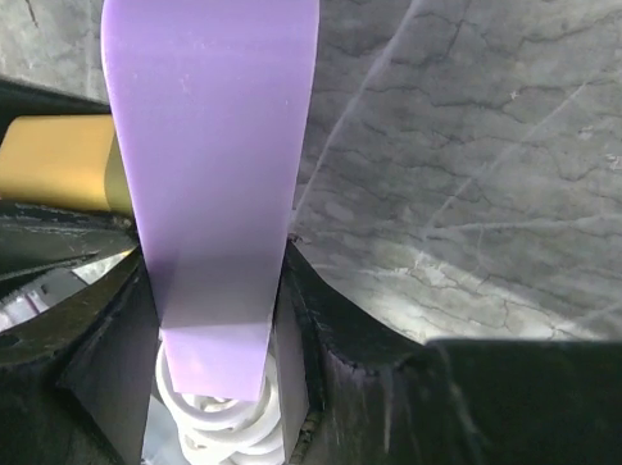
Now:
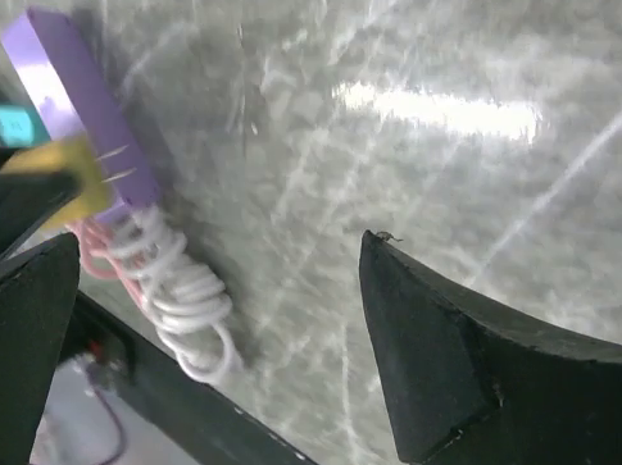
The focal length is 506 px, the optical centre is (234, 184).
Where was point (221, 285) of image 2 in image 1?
hidden
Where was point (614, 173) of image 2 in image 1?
[484, 1]
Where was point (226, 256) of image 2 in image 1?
hidden
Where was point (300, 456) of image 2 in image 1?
hidden
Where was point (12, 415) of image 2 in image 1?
on the gripper
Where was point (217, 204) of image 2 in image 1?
hidden
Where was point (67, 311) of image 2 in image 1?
on the gripper
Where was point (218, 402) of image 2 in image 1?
hidden
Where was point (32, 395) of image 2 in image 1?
on the gripper
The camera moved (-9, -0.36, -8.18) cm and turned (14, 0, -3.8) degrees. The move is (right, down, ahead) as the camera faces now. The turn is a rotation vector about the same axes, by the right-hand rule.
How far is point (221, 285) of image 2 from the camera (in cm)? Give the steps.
Match in image 1: hidden, so can't triangulate
Depth: about 37.6 cm
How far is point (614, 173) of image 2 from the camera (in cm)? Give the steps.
Match in image 1: (484, 1)
Lens distortion: too large to triangulate
Depth: about 18.2 cm
